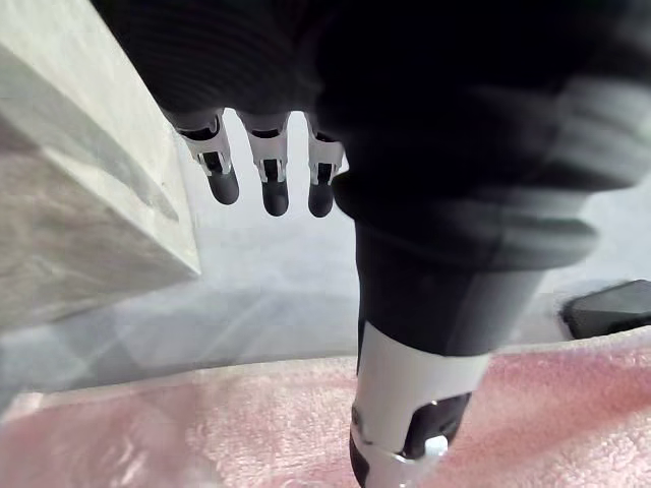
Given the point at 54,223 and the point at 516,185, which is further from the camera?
the point at 54,223

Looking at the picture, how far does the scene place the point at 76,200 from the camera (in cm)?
10.8

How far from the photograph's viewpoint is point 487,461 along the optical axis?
0.553 ft

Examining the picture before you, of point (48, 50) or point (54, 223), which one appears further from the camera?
point (54, 223)

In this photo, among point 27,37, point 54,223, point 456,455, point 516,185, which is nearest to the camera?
point 516,185

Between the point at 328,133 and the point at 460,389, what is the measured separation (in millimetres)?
65

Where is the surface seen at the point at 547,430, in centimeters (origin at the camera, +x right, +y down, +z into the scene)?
(12.1, 10.1, 17.2)

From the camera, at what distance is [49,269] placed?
0.145 m

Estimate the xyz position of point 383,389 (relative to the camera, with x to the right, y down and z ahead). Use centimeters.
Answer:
(1.2, 3.4, 7.6)

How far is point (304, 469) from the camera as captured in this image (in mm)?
170

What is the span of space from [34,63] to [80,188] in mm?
37

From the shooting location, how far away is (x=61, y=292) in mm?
170

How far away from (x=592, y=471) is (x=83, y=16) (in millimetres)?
315

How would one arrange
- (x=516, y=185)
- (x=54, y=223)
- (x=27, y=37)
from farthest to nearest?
1. (x=54, y=223)
2. (x=27, y=37)
3. (x=516, y=185)

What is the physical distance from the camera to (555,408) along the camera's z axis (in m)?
0.176

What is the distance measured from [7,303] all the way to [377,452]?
8.06 inches

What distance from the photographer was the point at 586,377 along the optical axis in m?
0.181

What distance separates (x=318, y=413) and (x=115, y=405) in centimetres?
12.3

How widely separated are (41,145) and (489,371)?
0.739 feet

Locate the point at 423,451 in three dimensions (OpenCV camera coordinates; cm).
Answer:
(2.4, 5.4, 8.3)

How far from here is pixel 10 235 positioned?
0.374 ft

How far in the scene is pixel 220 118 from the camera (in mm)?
110

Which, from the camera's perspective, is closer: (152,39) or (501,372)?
(152,39)
